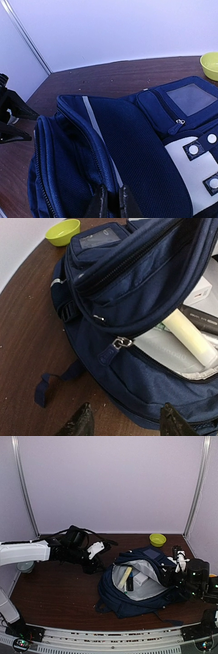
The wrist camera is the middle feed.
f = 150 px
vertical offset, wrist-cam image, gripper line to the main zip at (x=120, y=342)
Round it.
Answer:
2 cm up
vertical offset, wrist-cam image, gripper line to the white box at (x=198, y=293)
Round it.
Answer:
6 cm up
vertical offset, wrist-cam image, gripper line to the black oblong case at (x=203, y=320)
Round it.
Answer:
3 cm up
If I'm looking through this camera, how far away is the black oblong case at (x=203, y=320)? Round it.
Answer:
17 cm
